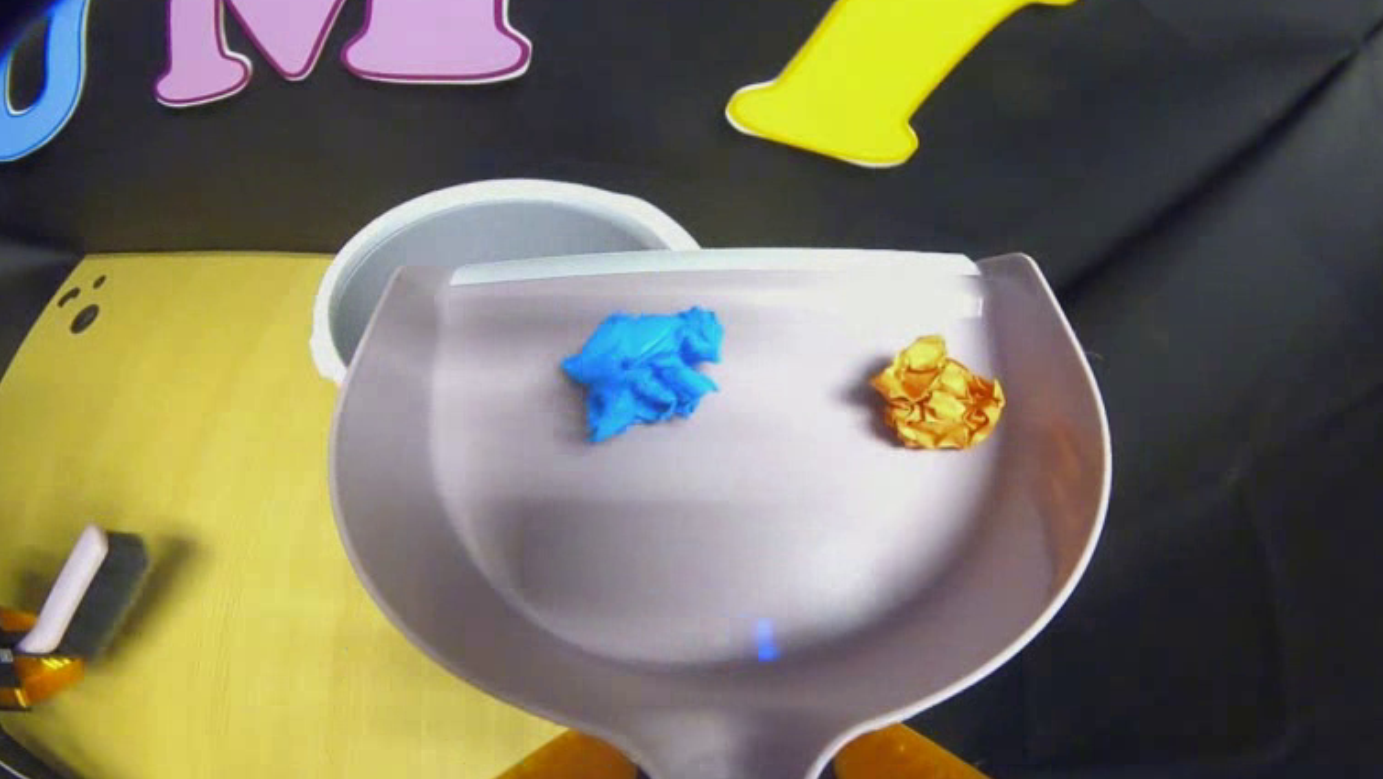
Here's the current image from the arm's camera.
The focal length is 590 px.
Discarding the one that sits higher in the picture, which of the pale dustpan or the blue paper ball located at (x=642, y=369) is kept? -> the pale dustpan
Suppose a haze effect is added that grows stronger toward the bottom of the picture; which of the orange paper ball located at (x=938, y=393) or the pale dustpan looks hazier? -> the pale dustpan
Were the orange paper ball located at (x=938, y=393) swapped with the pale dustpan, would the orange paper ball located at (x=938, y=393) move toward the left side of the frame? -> yes
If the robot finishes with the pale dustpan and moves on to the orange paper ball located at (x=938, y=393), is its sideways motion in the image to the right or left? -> right
